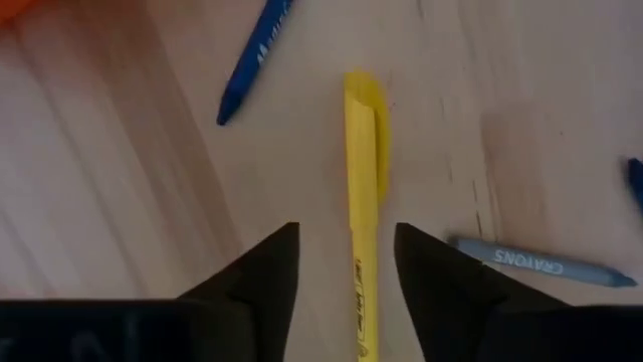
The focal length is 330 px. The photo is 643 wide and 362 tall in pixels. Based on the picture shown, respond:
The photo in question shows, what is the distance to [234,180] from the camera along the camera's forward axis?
132 mm

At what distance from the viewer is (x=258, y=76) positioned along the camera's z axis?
0.406 ft

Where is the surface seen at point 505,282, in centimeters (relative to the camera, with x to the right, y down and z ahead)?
(3.7, 2.0, 6.6)

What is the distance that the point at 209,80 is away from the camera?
0.124 meters

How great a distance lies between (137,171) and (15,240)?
61 millimetres

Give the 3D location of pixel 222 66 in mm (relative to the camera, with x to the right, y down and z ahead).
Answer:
(-38, -44, 123)

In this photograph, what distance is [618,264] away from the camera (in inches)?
5.78

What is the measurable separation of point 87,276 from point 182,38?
0.107 meters

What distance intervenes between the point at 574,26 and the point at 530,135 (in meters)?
0.043

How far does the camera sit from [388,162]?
0.433ft

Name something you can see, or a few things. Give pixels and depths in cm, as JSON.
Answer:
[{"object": "yellow crayon", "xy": [363, 210], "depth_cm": 12.9}]

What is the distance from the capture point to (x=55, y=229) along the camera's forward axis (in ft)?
0.440

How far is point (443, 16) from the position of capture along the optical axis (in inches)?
4.78

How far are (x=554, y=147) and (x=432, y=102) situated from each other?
5.6 cm

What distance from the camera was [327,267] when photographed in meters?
0.142
